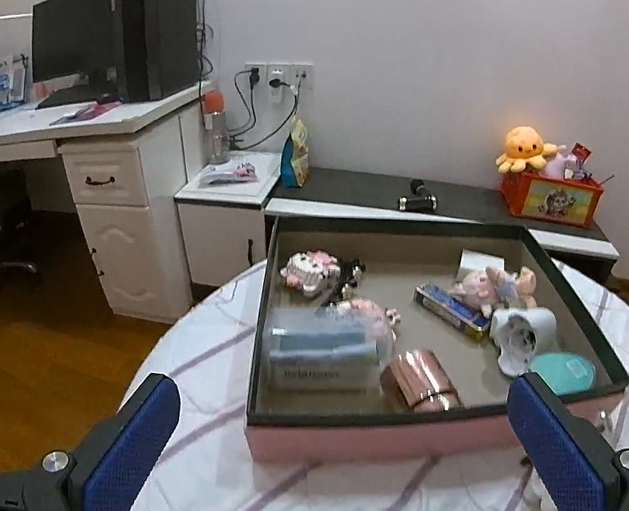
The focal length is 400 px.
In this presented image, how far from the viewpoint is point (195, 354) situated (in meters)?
0.32

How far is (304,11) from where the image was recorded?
45.50 inches

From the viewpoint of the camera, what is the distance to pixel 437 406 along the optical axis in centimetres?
22.9

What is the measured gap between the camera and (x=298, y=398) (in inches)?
11.02

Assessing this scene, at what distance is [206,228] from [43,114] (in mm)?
784

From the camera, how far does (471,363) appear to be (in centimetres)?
30.9

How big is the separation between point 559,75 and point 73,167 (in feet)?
5.31

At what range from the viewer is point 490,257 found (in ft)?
1.31

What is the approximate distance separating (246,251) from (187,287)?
0.940 ft

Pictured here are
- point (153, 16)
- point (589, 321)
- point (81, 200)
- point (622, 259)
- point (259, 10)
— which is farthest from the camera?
point (622, 259)

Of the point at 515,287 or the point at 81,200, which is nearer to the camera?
the point at 515,287

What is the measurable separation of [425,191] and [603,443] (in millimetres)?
1226

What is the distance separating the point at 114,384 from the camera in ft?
3.59

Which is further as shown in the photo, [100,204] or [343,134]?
[343,134]

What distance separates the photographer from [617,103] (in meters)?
1.08

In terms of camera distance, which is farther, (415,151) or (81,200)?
(415,151)

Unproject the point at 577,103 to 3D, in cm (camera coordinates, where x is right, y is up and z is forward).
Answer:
(94.5, 56.1, 112.6)

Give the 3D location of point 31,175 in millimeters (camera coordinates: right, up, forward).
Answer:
(-1560, 440, 1731)

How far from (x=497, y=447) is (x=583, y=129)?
141.1cm

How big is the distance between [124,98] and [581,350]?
1282mm

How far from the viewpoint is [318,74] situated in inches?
50.23

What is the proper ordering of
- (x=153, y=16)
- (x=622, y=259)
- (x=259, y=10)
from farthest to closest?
(x=622, y=259)
(x=259, y=10)
(x=153, y=16)

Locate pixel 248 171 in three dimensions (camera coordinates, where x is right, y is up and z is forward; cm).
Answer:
(-21.8, 27.7, 127.4)
